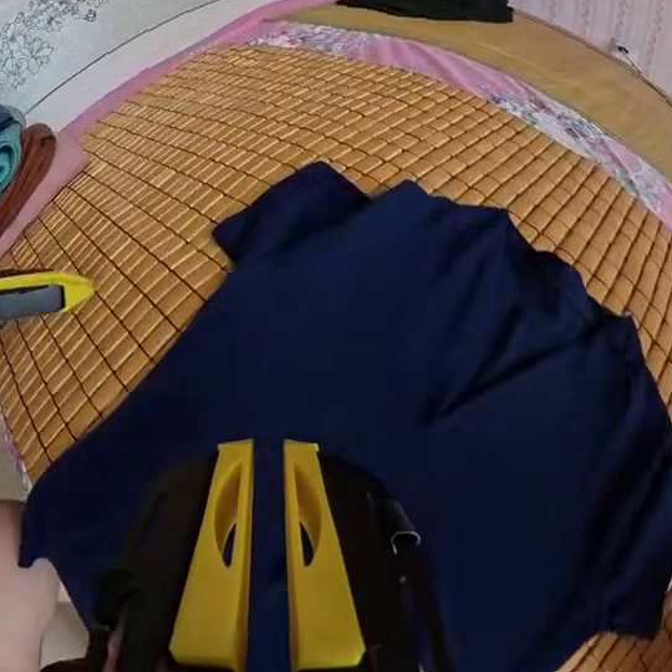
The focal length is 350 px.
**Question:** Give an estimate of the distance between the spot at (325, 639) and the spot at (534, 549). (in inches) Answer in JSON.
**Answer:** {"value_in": 9.2}

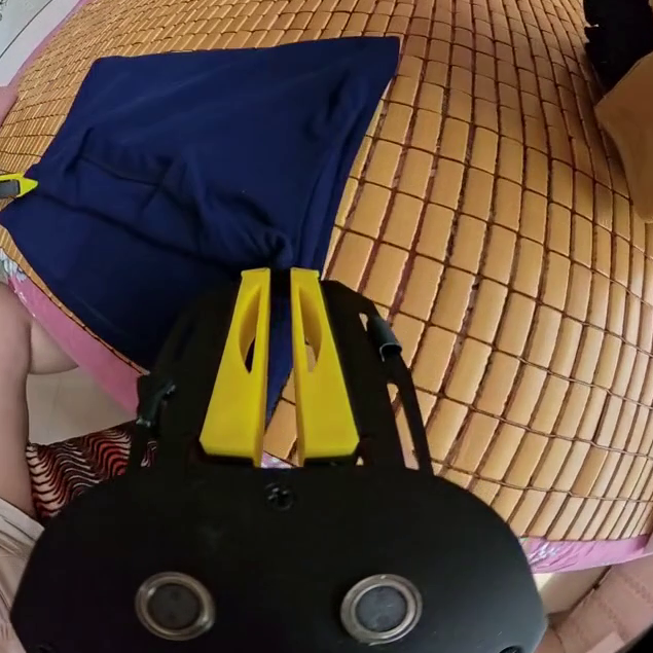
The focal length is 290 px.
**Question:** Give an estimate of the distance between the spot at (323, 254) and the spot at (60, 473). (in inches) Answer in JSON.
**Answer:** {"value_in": 16.6}

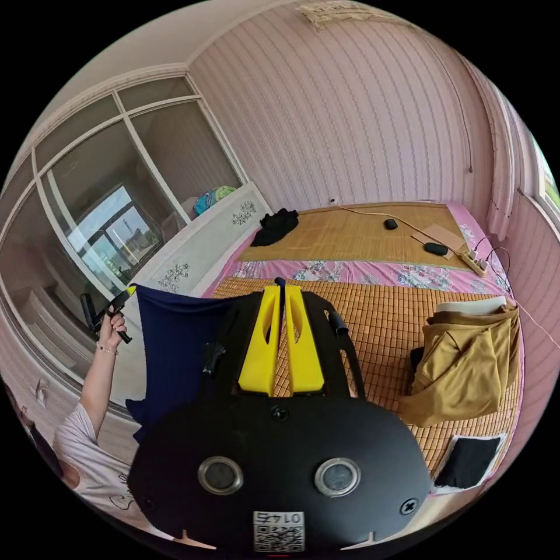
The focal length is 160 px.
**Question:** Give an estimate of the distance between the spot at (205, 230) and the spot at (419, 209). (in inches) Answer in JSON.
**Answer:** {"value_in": 69.6}

